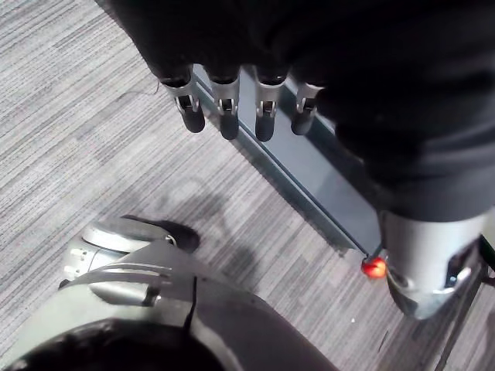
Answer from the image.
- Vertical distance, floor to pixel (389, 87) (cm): 54.7
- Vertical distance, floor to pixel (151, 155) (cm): 0.0
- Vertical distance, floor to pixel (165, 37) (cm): 51.2
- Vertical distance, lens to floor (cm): 59.0
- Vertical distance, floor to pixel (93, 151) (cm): 0.0
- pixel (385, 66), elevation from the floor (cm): 54.9
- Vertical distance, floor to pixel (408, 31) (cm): 55.6
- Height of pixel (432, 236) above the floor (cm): 52.8
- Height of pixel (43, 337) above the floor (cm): 42.8
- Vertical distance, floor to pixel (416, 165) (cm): 54.0
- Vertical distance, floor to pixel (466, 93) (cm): 55.5
